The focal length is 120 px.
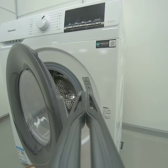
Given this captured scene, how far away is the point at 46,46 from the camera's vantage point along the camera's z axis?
0.320 meters

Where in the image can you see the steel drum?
(65, 89)

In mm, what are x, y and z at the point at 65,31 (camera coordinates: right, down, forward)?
(-48, -134, 289)

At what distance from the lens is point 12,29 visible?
0.346 metres

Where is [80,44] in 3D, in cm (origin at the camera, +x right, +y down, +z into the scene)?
(-1.1, -10.1, 29.3)

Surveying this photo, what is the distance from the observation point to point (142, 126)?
929 millimetres

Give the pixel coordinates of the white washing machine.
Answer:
[111, 77]

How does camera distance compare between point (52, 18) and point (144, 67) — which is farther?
point (144, 67)

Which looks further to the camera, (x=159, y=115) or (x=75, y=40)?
(x=159, y=115)

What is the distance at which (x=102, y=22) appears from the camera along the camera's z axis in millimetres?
263

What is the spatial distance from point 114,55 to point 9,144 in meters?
0.980

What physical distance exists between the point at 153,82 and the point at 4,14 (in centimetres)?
134.5

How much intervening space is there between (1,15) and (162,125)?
5.212 ft

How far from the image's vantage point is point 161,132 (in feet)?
3.153

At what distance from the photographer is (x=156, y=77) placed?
0.800 metres

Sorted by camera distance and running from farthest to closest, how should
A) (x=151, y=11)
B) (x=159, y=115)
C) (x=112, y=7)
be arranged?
1. (x=159, y=115)
2. (x=151, y=11)
3. (x=112, y=7)

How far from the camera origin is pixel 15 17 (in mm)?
1064

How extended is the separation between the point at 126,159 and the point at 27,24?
0.861m

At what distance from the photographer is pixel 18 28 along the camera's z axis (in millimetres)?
334
